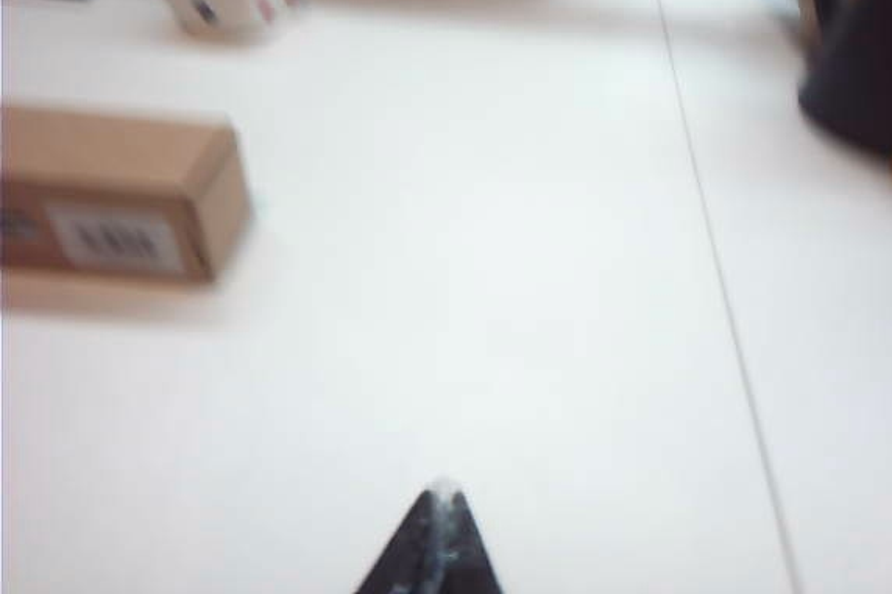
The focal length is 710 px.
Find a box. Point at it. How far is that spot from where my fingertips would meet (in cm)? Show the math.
Where the fingertips would meet: at (441, 493), depth: about 9.6 cm
Box: at (109, 195), depth: about 34.1 cm
Ahead = object depth - fingertip depth = 34.1 - 9.6 = 24.5 cm
Right of the fingertips: about -18.1 cm
Down from the fingertips: about -4.8 cm
Total distance = sqrt(ahead^2 + right^2 + down^2) = sqrt(24.5^2 + (-18.1)^2 + (-4.8)^2) = 30.8 cm
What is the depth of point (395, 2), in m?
0.669
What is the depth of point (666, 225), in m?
0.452
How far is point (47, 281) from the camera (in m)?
0.375
